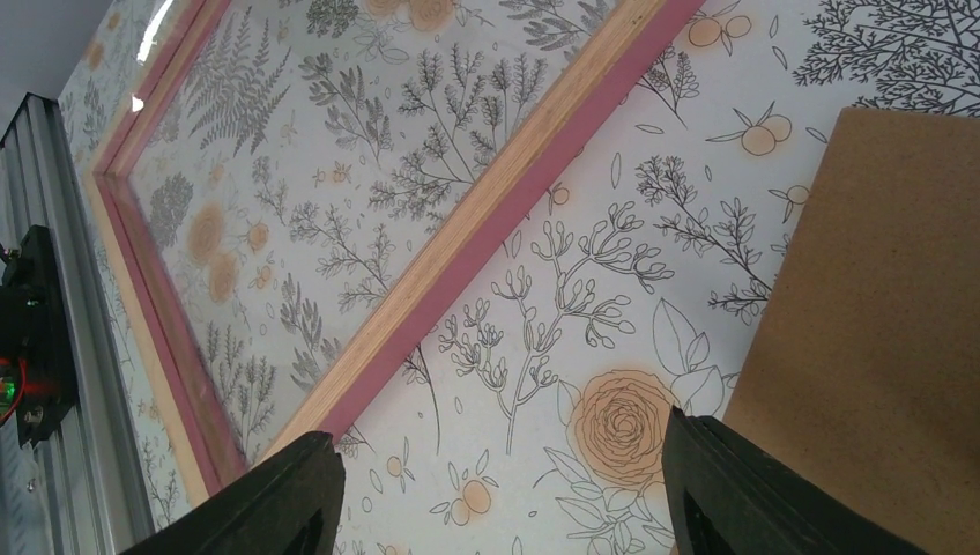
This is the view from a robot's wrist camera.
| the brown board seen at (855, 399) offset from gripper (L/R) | Right 3.8 in |
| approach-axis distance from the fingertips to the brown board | 1.5 in |
